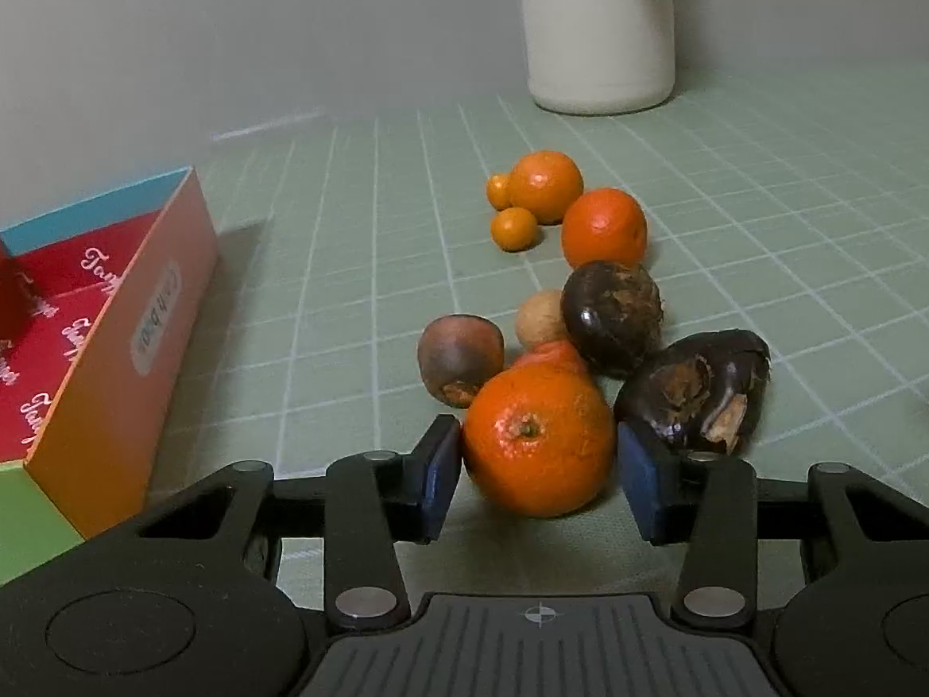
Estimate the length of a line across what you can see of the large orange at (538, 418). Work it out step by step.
Physical span ~ 4.4 cm
Edges: (538, 358), (538, 517)
Span in pixels = 517 - 358 = 159 px
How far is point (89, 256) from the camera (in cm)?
30.1
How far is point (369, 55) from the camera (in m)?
0.52
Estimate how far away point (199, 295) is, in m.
0.28
